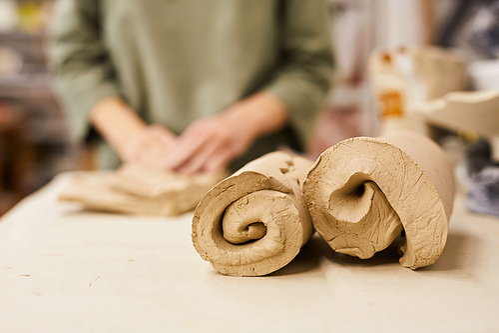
open gripper how much for the rolled clay roll seen at (383, 196)?
a. 5.6 centimetres
b. 10.8 centimetres
c. 20.9 centimetres
b
Compare the depth of the rolled clay roll seen at (383, 196) and the flattened clay sheet seen at (139, 191). Which is farther?
a. the flattened clay sheet
b. the rolled clay roll
a
